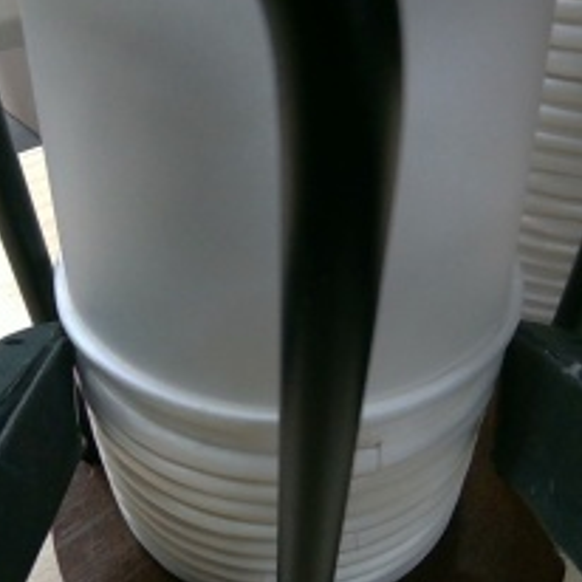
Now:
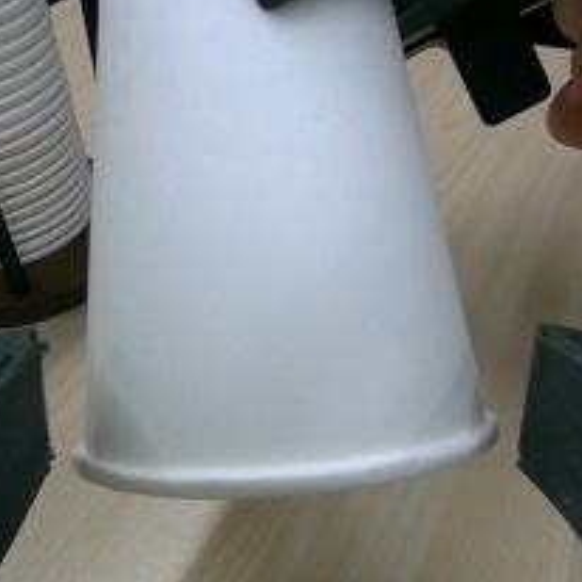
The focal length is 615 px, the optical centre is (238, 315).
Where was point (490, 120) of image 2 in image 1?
out of view
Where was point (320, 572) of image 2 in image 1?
out of view
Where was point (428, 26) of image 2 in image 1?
out of view
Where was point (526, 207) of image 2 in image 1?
out of view
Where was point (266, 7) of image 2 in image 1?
out of view
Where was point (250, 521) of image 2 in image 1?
out of view
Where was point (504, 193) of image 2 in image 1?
out of view
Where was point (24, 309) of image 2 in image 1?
out of view
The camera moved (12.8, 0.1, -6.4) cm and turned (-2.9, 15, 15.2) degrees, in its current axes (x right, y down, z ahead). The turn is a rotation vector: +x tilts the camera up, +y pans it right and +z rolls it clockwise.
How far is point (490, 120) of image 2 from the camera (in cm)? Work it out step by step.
Same point in image 1: out of view, so can't triangulate
Estimated depth: about 15.8 cm
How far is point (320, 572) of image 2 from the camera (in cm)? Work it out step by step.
Same point in image 1: out of view, so can't triangulate
Estimated depth: about 15.9 cm
